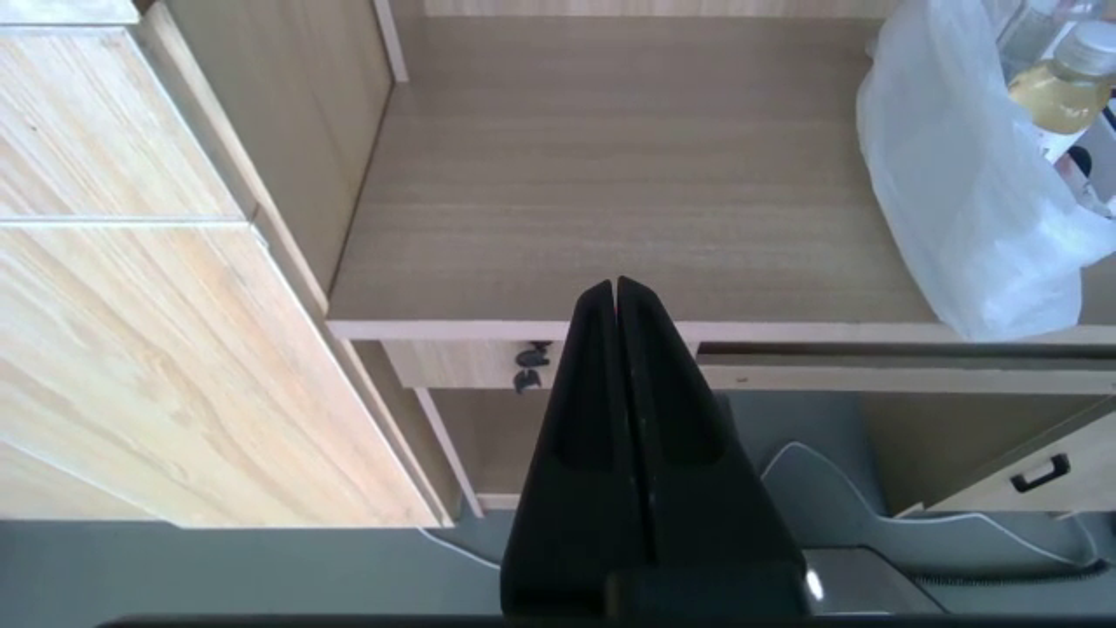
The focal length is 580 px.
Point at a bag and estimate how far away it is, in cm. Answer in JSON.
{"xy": [968, 175], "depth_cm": 43.6}
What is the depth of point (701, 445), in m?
0.076
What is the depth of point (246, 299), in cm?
47.4
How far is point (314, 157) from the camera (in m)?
0.479
